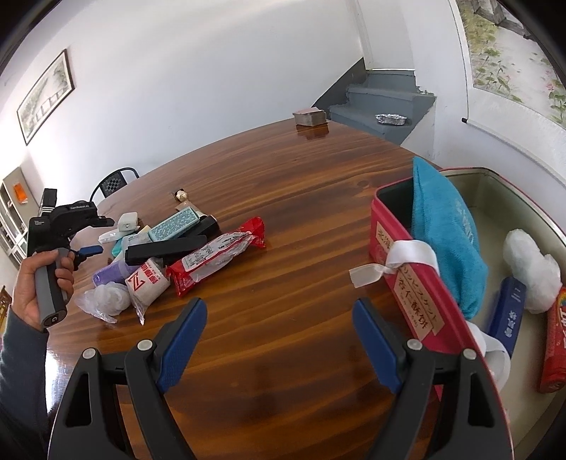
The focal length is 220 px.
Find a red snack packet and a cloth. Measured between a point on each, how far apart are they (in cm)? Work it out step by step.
Red snack packet: at (189, 270), depth ≈ 19.8 cm
Cloth: at (443, 221), depth ≈ 10.6 cm
Offset across the image ≈ 19.2 cm
Depth offset = 19.8 - 10.6 = 9.2 cm
Distance = sqrt(offset across the image^2 + depth offset^2) = sqrt(19.2^2 + 9.2^2) = 21.3 cm
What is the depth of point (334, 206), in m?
0.256
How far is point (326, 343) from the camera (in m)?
0.141
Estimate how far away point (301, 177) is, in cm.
33.7
